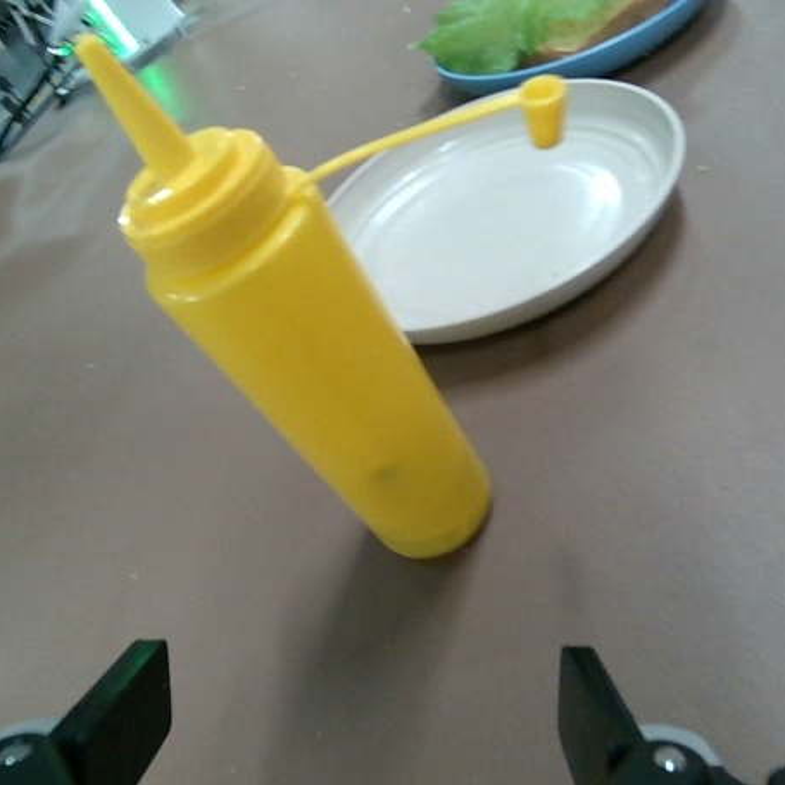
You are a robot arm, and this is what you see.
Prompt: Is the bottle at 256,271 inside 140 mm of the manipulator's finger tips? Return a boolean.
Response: True

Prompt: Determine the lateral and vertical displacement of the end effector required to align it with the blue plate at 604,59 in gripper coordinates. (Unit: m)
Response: Right by 0.124 m, up by 0.241 m.

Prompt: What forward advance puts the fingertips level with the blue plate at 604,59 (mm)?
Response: 252 mm.

